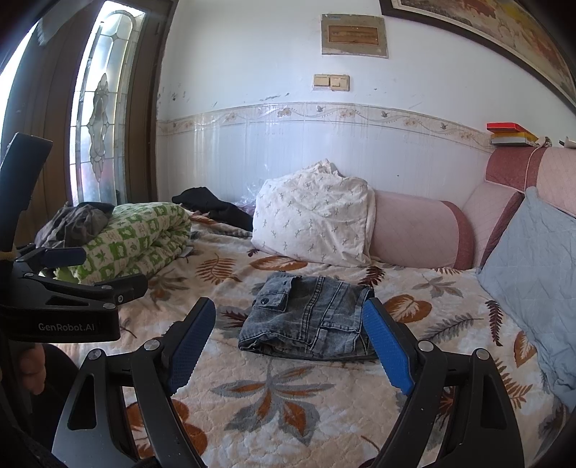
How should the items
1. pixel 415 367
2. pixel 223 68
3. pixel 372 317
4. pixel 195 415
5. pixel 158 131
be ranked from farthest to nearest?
1. pixel 158 131
2. pixel 223 68
3. pixel 195 415
4. pixel 372 317
5. pixel 415 367

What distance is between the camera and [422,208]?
0.68 meters

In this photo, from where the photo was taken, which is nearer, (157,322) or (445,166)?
(157,322)

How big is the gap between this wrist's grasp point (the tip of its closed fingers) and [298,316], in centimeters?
22.8

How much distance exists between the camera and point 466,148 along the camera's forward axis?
691 millimetres

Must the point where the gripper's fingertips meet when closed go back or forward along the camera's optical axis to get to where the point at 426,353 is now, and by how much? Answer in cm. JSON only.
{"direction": "back", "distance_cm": 6.1}

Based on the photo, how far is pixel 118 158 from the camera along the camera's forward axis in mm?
862

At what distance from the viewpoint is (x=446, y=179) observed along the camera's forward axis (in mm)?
775

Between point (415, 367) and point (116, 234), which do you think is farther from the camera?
point (116, 234)

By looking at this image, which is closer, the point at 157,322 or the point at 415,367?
the point at 415,367

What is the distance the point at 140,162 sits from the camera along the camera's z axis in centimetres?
101.0

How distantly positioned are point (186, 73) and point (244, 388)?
4.917 ft

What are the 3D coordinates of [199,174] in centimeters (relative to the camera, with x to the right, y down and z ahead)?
(-48.5, -36.9, 113.0)

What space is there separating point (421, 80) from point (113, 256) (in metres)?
1.25

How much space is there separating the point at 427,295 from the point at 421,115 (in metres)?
0.77

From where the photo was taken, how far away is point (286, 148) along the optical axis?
0.95m

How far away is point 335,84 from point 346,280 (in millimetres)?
843

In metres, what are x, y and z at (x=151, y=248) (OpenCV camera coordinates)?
(-0.355, 0.023, 0.508)

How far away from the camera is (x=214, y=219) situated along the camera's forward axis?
77.7 centimetres

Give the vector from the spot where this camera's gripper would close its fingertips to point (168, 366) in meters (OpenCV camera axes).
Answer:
(-0.046, 0.012, -0.063)

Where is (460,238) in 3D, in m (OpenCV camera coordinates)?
(0.611, -0.005, 0.598)

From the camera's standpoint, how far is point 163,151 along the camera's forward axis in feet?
3.70

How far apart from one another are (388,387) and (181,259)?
593 mm

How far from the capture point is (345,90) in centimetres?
79.3

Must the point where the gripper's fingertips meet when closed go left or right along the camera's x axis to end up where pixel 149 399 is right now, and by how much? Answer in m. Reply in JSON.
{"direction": "left", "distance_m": 0.045}

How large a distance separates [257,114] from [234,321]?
938mm

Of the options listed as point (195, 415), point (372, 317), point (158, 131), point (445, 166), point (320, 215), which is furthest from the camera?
point (158, 131)
